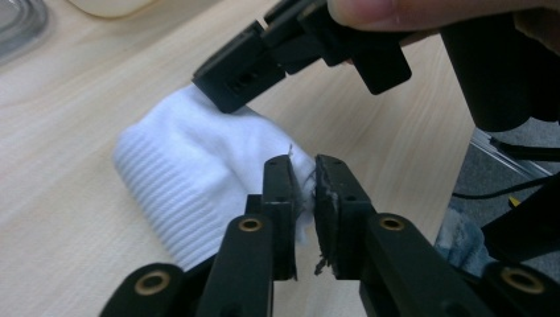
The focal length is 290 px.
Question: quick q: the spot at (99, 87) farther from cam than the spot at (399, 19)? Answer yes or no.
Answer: Yes.

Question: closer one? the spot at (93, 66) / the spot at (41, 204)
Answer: The spot at (41, 204).

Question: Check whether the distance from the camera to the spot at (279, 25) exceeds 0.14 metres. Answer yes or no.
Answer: No.

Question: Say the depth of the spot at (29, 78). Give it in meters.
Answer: About 0.167 metres.

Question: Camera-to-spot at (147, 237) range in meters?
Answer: About 0.144 metres.

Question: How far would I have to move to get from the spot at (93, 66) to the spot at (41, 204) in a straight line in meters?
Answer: About 0.090 metres.

